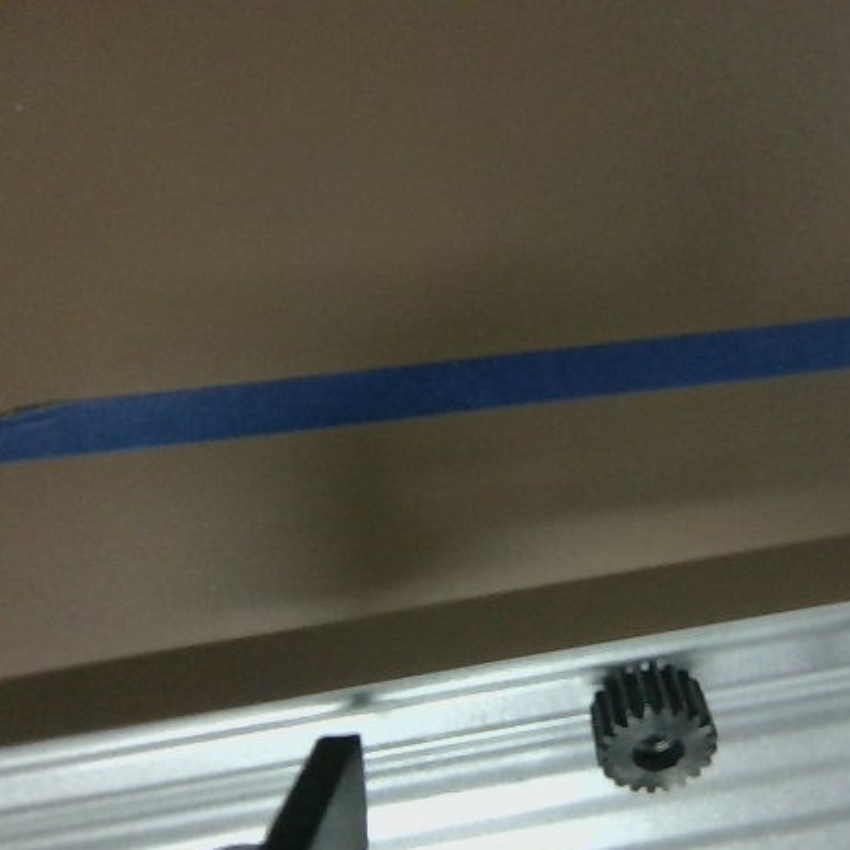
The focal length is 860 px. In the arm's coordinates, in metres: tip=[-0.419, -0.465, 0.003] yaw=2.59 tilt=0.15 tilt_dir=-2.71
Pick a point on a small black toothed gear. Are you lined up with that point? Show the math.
Small black toothed gear: pixel (654, 722)
Going straight down, the gripper lands at: (607, 756)
Offset right in the image ≈ 0.006 m
Offset up in the image ≈ 0.009 m
Image right, in the arm's axes = (cos(yaw), sin(yaw)) = (cos(2.59), sin(2.59)) = (-0.852, 0.524)
Image up, in the arm's axes = (-sin(yaw), cos(yaw)) = (-0.524, -0.852)
Move = offset right × image right + offset up × image up = 0.006 × (-0.852, 0.524) + 0.009 × (-0.524, -0.852) = (-0.010, -0.005) m
Target = tip + move = (-0.419, -0.465) + (-0.010, -0.005) = (-0.429, -0.470) m
Distance to move = √((-0.010)² + (-0.005)²) = 0.011 m
Lined up (within 0.02 m)? 0.011 < 0.02, so yes
